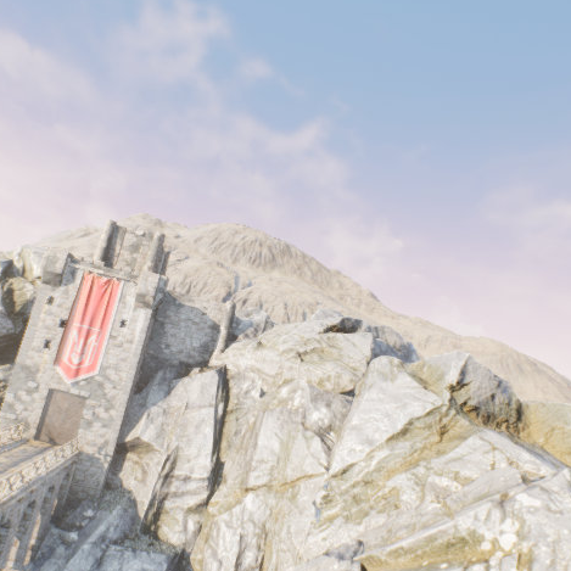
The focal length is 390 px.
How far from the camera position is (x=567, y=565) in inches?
450

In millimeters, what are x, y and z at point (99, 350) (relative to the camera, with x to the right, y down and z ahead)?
(-14861, 5238, 29230)

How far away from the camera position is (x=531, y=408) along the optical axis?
79.2ft

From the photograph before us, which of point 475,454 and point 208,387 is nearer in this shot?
point 475,454

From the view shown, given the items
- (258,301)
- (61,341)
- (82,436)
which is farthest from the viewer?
(258,301)

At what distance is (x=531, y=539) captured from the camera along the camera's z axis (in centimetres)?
1240

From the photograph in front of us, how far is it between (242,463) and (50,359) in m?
17.0

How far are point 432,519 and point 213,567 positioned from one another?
12483 millimetres

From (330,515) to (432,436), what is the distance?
6918 mm

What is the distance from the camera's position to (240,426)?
28635mm

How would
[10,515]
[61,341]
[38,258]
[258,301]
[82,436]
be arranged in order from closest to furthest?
[10,515]
[82,436]
[61,341]
[38,258]
[258,301]

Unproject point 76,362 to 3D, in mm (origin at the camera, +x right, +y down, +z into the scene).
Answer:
(-16424, 6098, 28503)

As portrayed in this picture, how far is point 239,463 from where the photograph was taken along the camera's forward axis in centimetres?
2587

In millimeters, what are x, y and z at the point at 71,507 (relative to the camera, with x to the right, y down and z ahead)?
(-16092, 16708, 26446)

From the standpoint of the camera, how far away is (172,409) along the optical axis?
98.9 feet

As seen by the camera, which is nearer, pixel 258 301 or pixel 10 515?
pixel 10 515

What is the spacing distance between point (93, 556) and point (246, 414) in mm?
13521

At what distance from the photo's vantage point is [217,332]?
113ft

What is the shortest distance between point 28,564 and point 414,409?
26.1 metres

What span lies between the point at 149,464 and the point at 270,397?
10473mm

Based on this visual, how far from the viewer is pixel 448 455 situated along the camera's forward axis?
63.8 ft

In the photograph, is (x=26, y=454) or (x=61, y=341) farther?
(x=61, y=341)

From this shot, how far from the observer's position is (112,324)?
1179 inches
